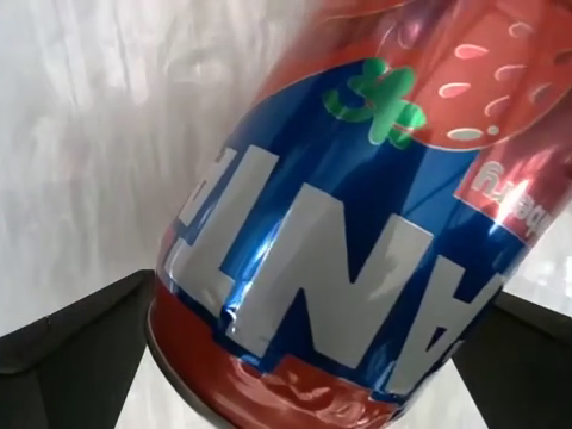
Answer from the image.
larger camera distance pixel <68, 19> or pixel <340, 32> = pixel <68, 19>
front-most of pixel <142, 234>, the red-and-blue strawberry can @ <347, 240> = red-and-blue strawberry can @ <347, 240>
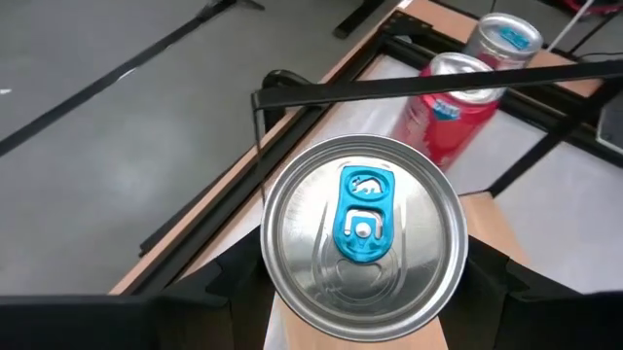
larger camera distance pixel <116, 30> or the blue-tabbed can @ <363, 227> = pixel <116, 30>
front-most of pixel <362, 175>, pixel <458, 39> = pixel <362, 175>
